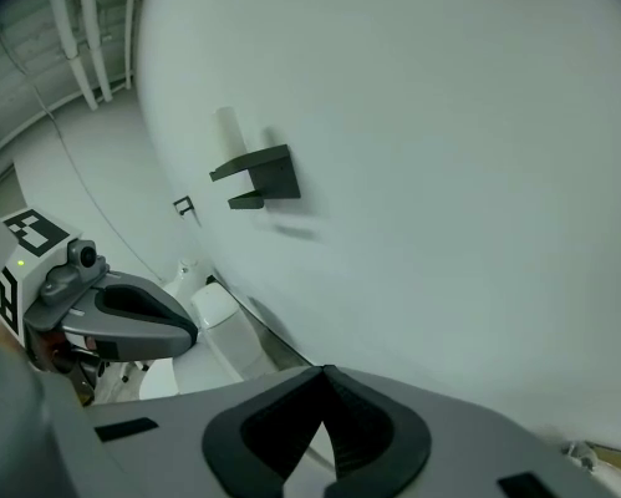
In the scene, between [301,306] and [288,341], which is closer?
[301,306]

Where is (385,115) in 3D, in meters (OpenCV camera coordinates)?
(0.078, -0.149, 0.179)

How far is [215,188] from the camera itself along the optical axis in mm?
667

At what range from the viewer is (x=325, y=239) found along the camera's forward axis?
0.355 metres

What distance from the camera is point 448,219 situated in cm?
17.9

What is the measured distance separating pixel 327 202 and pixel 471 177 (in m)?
0.204

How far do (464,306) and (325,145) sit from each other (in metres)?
0.297

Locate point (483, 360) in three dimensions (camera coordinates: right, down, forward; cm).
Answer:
(27.7, 17.0, 19.6)

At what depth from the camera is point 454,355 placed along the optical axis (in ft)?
0.779

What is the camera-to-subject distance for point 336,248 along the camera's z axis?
34.3 cm

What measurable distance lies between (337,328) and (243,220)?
45.0 cm

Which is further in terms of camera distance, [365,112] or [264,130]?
[264,130]

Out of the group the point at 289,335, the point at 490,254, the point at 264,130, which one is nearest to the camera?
the point at 490,254

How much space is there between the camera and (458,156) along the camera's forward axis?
0.145 metres

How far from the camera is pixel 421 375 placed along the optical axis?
323 mm

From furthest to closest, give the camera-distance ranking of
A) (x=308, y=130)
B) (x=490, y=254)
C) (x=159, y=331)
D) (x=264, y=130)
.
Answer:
1. (x=264, y=130)
2. (x=308, y=130)
3. (x=490, y=254)
4. (x=159, y=331)

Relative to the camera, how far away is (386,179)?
21.6 centimetres

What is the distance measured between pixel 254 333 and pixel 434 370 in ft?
2.583

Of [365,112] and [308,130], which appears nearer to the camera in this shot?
[365,112]

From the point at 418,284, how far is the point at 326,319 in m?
0.336

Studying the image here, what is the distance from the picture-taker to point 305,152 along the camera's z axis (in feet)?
0.944

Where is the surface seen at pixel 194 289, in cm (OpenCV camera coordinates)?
(-103.6, 33.4, 152.0)

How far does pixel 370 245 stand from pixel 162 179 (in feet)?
7.945
